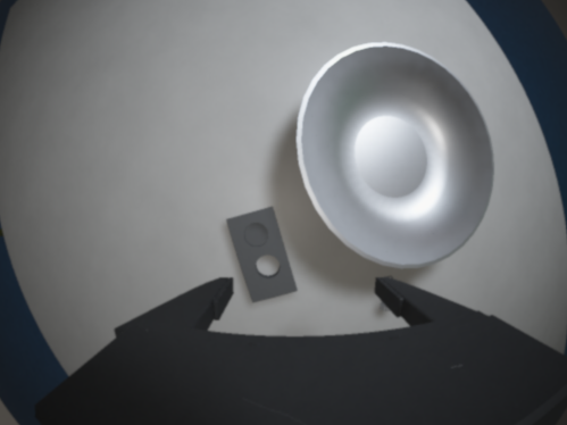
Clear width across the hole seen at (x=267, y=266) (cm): 1.9
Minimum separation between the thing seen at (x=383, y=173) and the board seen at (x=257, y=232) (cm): 3.9
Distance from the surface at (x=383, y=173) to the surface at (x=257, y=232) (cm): 11.9
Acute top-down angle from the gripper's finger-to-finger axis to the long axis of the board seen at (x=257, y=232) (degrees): 73
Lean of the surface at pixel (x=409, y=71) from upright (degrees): 38
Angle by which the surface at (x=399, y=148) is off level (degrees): 0
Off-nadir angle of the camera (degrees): 3
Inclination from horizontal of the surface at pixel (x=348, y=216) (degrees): 44
